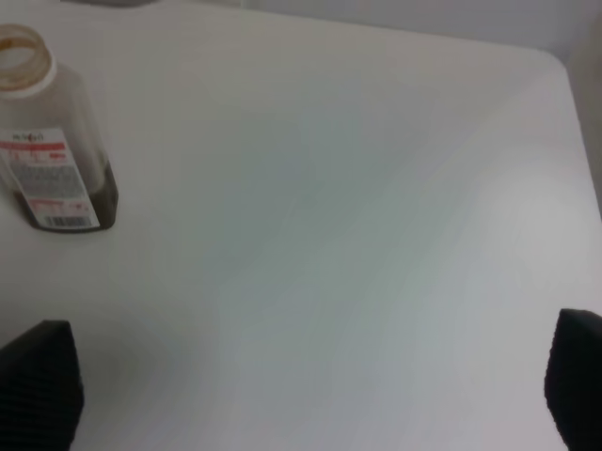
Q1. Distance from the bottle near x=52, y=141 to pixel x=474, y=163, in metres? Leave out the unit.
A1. 0.331

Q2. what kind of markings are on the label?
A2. It has a red band, a block of small print and what looks like a barcode on a pale background.

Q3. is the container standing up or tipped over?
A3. It's standing upright.

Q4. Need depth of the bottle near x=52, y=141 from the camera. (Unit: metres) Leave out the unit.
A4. 0.316

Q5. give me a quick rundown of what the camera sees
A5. A mostly empty, pale, smooth work surface with one small bottle near the upper left. The bottle is clear with dark contents and has a printed label. Two black gripper fingers poke in at the lower left and lower right edges.

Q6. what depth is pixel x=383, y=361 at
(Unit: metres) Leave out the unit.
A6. 0.380

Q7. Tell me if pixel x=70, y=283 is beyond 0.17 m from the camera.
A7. Yes

